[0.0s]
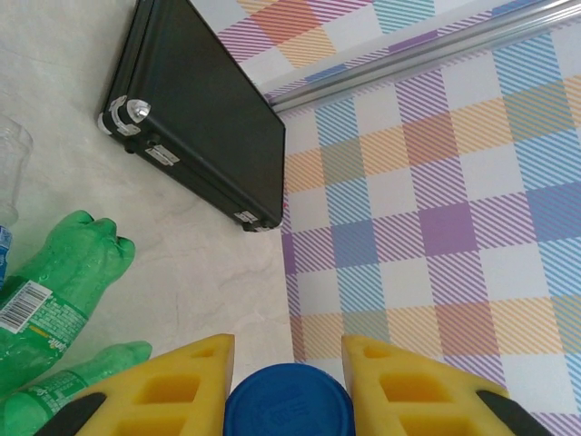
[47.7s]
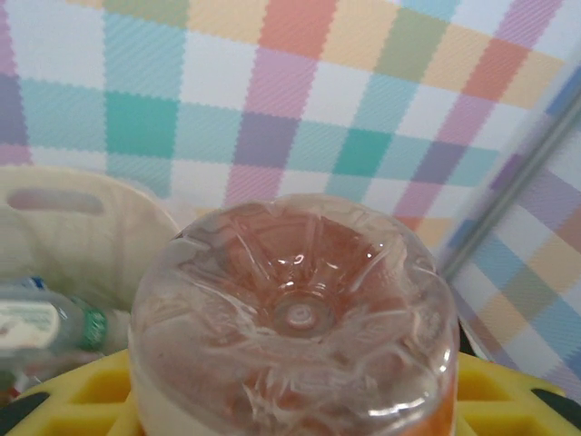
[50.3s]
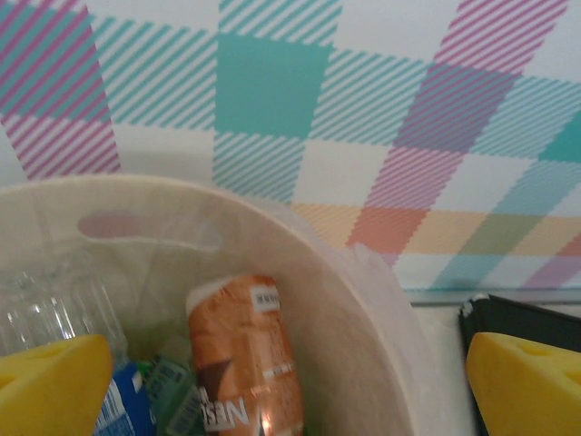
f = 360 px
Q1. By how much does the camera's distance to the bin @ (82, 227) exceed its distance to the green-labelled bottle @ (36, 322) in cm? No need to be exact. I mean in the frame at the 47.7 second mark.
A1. 13 centimeters

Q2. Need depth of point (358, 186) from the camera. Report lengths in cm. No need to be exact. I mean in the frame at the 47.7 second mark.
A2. 65 centimeters

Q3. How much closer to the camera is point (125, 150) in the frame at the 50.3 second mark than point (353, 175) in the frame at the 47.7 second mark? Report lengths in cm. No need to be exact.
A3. 31 centimeters

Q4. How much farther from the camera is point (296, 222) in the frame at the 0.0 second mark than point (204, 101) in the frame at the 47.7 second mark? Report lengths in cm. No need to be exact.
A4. 31 centimeters

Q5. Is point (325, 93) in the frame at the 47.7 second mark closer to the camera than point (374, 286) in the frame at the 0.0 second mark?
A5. yes

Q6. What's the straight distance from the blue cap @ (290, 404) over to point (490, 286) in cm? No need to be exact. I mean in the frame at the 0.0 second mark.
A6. 64 centimeters

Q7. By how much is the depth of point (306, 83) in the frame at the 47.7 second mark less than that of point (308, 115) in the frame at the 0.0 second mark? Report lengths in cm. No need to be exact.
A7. 30 centimeters

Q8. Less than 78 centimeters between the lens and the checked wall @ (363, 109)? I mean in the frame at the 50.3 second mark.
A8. yes

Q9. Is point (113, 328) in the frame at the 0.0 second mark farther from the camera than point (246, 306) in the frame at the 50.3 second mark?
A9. yes

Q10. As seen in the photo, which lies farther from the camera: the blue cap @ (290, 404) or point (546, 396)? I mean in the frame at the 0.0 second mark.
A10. point (546, 396)

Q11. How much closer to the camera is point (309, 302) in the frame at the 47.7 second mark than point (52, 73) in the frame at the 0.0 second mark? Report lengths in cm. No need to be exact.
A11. 25 centimeters

